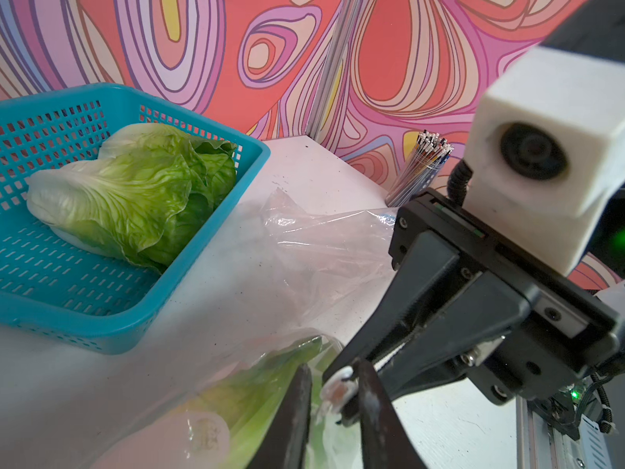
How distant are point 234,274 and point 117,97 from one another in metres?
0.317

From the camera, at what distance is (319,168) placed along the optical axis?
0.706m

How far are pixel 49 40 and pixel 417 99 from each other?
0.701m

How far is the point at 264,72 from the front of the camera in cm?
64.1

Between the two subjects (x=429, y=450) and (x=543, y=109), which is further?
(x=429, y=450)

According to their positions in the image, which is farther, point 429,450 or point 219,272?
point 219,272

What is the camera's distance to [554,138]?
0.190ft

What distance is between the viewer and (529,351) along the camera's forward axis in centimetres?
11.2

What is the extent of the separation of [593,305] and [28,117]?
517 millimetres

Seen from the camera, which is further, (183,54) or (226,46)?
(226,46)

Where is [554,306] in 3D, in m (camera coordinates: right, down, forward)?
(0.101, 0.028, 0.101)

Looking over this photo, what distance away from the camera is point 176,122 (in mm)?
445

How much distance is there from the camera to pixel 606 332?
0.298 ft

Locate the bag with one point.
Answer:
(201, 430)

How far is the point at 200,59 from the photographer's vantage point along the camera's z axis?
0.519 m

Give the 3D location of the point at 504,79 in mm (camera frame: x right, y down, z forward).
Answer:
(50, -38, 64)

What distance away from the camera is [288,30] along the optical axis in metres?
0.625

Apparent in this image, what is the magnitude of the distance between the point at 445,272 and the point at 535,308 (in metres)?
0.040
